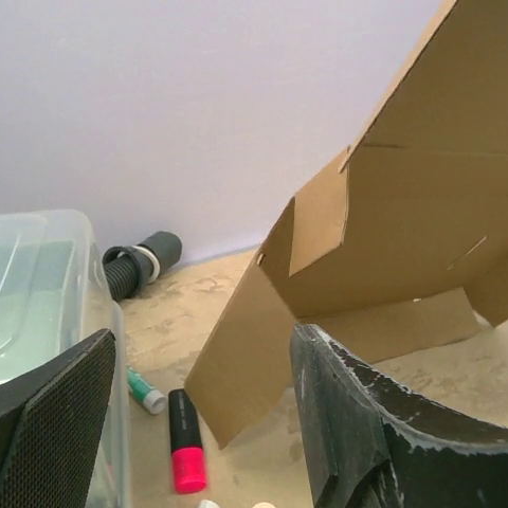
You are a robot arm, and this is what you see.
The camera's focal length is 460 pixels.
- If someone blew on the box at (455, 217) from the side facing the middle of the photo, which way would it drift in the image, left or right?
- right
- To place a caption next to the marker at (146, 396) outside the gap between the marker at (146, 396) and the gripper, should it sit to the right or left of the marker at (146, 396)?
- left
